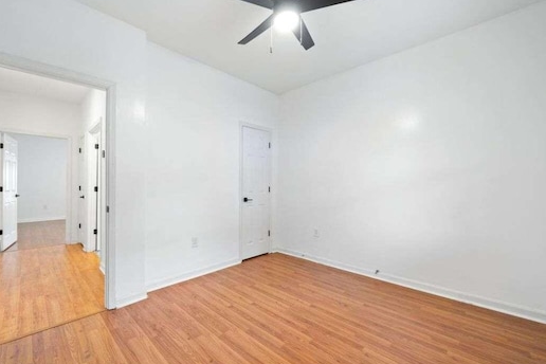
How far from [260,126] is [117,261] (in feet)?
9.36

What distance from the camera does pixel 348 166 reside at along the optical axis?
358 cm

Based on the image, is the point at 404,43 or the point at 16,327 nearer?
the point at 16,327

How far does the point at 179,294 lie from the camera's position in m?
2.59

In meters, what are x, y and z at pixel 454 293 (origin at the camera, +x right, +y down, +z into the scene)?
(1.88, 1.18, 2.79)

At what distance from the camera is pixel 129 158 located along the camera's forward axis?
2.34 metres

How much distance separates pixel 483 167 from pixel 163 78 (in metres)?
3.57

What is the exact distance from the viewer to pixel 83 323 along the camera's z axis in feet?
6.42

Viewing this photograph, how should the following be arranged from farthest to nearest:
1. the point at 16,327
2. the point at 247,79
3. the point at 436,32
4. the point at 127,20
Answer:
the point at 247,79 → the point at 436,32 → the point at 127,20 → the point at 16,327

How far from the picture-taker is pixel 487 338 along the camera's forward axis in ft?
7.00

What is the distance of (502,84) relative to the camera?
2587 mm

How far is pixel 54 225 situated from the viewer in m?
6.03

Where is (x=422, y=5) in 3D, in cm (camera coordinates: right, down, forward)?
(132, -159, 233)

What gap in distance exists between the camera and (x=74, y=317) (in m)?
2.02

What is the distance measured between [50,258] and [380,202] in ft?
16.2

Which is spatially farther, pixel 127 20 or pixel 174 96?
pixel 174 96

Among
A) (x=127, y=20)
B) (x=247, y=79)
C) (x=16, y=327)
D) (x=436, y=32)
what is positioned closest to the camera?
(x=16, y=327)

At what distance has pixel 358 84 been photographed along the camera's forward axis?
3481mm

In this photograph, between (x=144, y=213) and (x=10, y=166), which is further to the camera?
(x=10, y=166)

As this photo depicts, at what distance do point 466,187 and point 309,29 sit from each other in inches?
91.2

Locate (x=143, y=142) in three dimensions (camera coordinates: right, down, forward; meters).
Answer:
(-1.40, -0.42, 2.45)

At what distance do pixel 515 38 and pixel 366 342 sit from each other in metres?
3.07

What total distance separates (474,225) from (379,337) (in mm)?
1560
